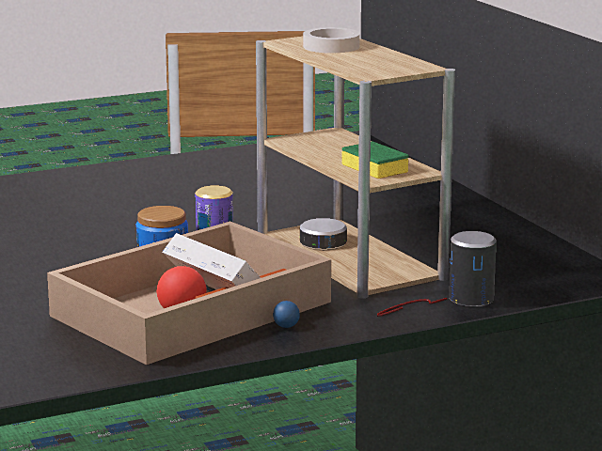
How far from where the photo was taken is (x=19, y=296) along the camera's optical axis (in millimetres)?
2645

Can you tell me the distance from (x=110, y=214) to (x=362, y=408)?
1.04 meters

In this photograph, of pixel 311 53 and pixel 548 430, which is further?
pixel 548 430

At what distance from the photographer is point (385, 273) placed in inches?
107.18

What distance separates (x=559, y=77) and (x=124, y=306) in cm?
94.6

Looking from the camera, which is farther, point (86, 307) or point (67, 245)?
point (67, 245)

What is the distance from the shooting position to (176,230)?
2728 millimetres

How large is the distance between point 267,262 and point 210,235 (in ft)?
0.38

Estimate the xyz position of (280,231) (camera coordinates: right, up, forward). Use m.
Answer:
(-0.037, -0.011, 2.931)

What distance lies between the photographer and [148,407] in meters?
4.11

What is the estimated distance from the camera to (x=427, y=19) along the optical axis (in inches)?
128.73

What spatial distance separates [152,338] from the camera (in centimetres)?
237.7

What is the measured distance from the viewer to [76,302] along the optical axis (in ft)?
8.18

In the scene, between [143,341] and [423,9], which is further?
[423,9]

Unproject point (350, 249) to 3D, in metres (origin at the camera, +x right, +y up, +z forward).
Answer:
(0.088, -0.043, 2.839)

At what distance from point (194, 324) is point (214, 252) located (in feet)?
0.57

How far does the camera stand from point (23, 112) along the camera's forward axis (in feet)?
22.67
